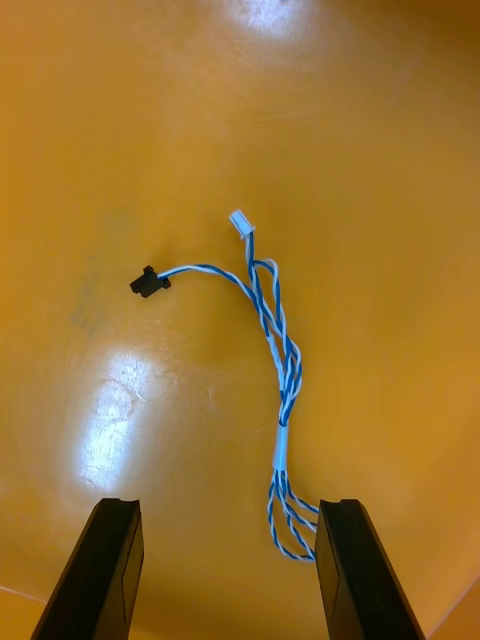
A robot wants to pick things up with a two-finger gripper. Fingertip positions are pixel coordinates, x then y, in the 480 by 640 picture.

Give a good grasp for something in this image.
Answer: [[142, 320], [166, 234]]

